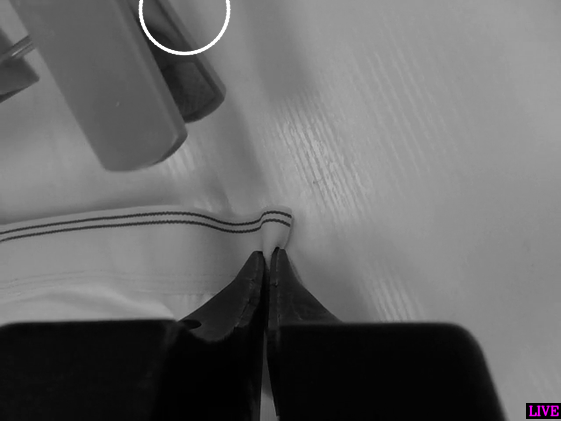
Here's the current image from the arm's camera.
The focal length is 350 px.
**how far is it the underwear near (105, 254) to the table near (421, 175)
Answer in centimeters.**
Measured in 3D, the distance from the underwear near (105, 254) to the table near (421, 175) is 14.6 cm.

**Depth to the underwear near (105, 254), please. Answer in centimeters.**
The distance from the camera to the underwear near (105, 254) is 15.9 cm.

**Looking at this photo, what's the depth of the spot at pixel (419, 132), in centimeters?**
The distance between the camera and the spot at pixel (419, 132) comes out to 15.0 cm.

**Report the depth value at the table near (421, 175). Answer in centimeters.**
Judging by eye, the table near (421, 175) is 14.9 cm from the camera.

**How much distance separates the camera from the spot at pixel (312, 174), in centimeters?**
Along the camera's viewing axis, the spot at pixel (312, 174) is 15.6 cm out.

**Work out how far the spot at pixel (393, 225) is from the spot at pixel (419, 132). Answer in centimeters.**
Between the spot at pixel (393, 225) and the spot at pixel (419, 132), the distance is 4.2 cm.

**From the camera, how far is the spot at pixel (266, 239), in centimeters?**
Relative to the camera, the spot at pixel (266, 239) sits at a depth of 15.1 cm.

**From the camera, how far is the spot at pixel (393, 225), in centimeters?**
The range from the camera to the spot at pixel (393, 225) is 14.9 cm.

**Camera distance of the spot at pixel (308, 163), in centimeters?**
Looking through the camera, the spot at pixel (308, 163) is about 15.7 cm away.

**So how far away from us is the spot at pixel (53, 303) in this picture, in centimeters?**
The photo places the spot at pixel (53, 303) at a depth of 16.2 cm.

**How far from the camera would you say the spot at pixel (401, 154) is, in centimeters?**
The spot at pixel (401, 154) lies at roughly 15.1 cm from the camera.

